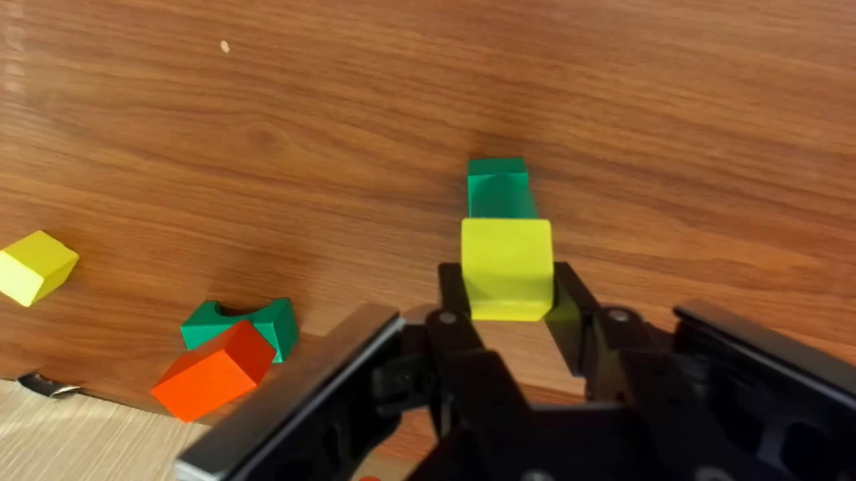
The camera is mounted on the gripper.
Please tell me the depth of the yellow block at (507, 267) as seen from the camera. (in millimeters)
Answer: 161 mm
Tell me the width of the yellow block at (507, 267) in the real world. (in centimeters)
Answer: 3.0 cm
